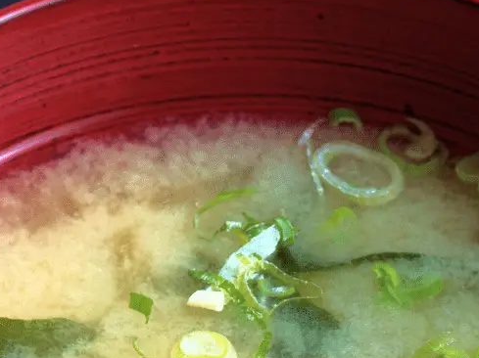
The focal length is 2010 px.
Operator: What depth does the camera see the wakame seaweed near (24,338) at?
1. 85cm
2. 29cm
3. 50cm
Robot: 2
